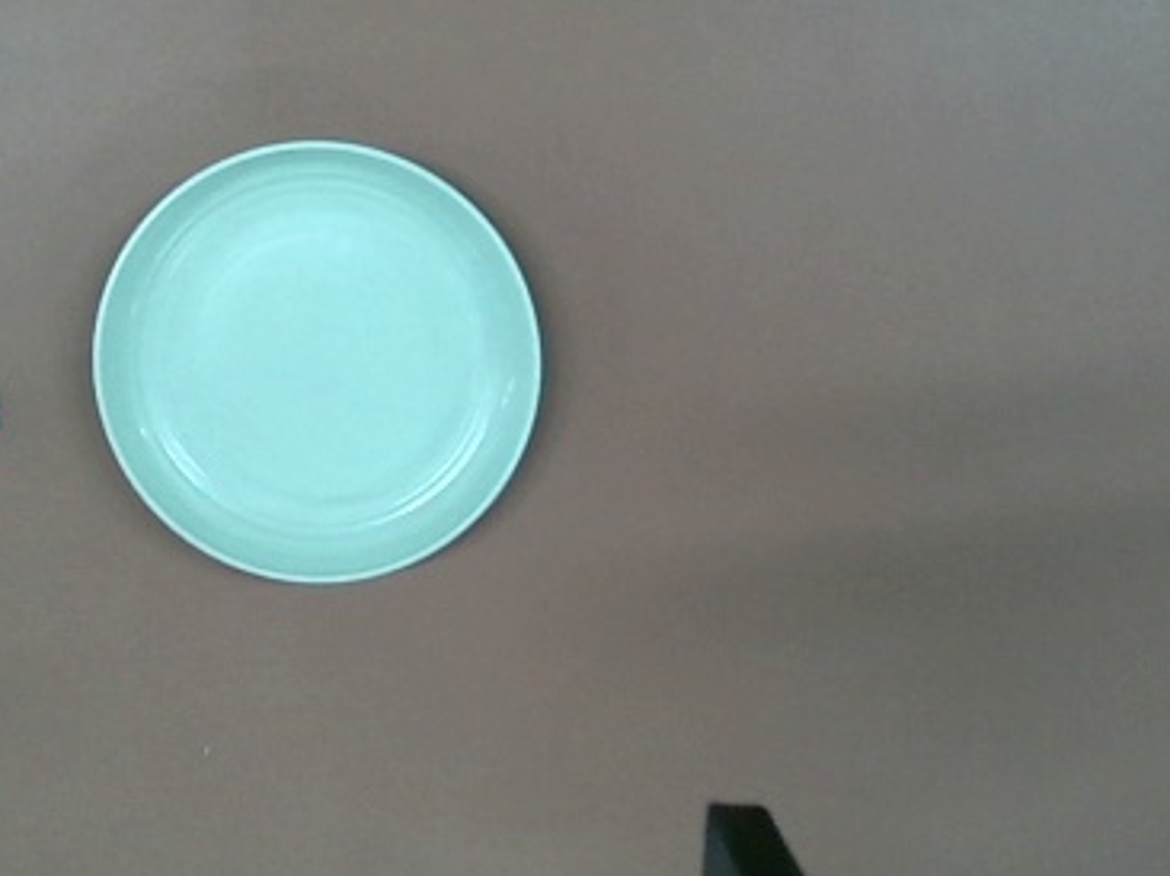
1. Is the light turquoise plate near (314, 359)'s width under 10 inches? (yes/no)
yes
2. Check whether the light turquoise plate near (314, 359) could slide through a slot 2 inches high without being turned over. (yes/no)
yes
